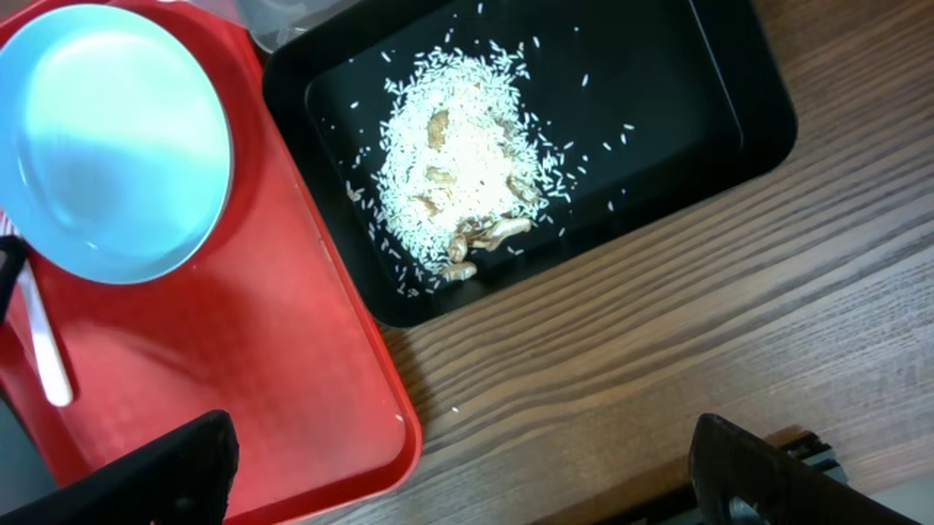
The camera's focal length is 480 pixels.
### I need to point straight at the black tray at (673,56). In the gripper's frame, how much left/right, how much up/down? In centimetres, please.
12.8 cm right / 6.6 cm up.

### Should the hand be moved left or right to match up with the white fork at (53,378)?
Left.

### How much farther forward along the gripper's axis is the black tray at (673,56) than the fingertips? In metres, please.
0.245 m.

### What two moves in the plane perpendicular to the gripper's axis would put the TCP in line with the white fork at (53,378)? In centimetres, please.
32.4 cm left / 16.6 cm down.

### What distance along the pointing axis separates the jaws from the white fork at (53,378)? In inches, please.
8.8 in.

